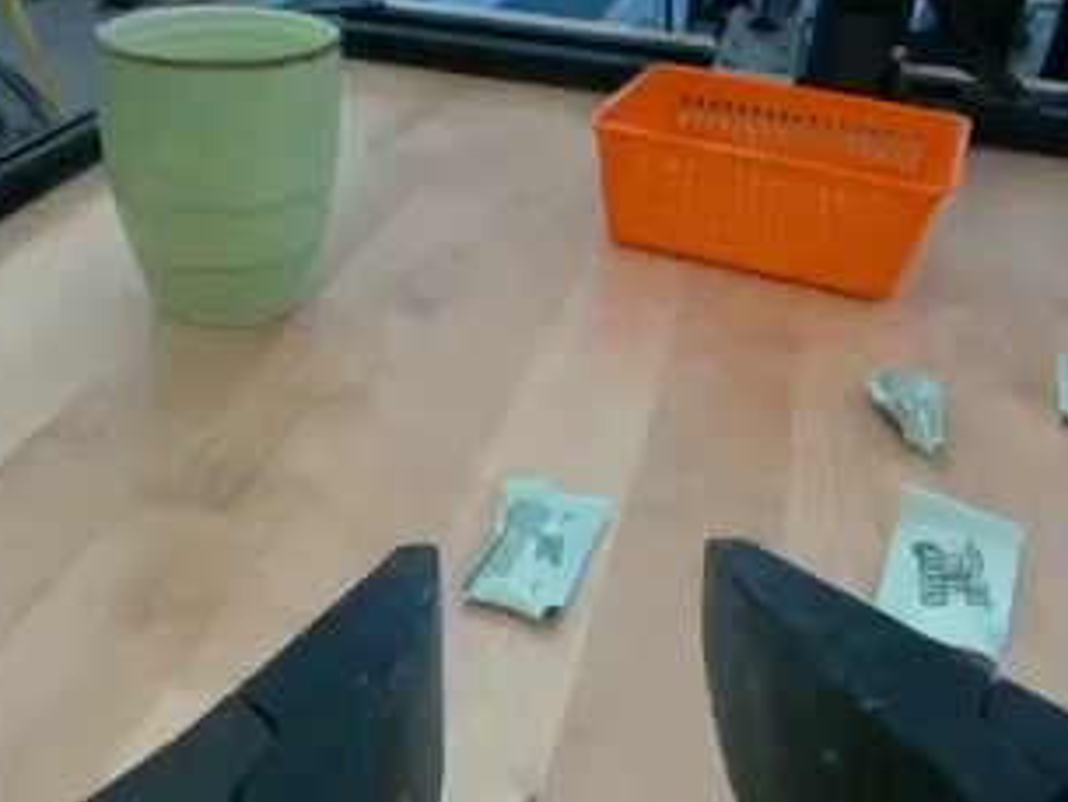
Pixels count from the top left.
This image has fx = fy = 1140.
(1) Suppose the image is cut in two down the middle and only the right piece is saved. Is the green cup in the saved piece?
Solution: No
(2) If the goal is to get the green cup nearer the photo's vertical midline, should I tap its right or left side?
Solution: Left
